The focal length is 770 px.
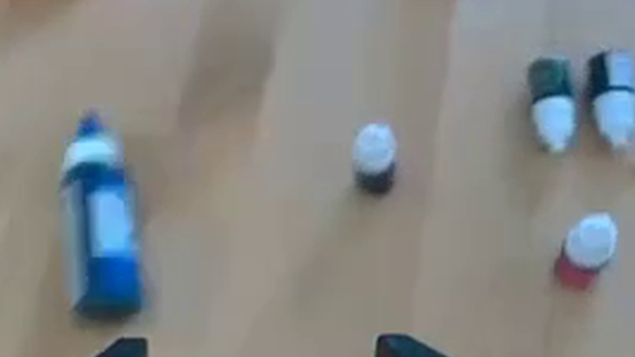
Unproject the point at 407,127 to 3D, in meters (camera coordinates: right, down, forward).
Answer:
(0.044, -0.026, 0.415)

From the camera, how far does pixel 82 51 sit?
462 mm

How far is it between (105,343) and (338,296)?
0.385 ft

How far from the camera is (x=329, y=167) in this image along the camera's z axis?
0.407 metres

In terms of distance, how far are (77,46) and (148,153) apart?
9.7cm

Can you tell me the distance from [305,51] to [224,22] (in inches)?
2.13

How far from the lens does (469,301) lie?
36.8 cm

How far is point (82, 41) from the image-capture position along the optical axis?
1.526 feet

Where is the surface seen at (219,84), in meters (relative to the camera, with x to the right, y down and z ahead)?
(-0.057, -0.053, 0.440)

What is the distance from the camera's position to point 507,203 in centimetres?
39.0

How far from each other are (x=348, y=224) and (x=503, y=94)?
105 mm

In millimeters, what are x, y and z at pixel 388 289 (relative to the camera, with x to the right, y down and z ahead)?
(32, 52, 373)

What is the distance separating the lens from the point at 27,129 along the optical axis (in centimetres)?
43.6

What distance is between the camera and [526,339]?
357 millimetres

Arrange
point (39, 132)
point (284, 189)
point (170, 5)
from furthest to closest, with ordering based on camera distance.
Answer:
point (170, 5), point (39, 132), point (284, 189)

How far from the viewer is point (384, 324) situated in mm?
365

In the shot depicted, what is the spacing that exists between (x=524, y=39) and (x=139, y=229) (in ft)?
0.738

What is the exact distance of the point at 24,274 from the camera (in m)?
0.391

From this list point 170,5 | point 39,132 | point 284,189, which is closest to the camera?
point 284,189

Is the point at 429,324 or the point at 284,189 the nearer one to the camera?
the point at 429,324

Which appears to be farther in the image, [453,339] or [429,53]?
[429,53]
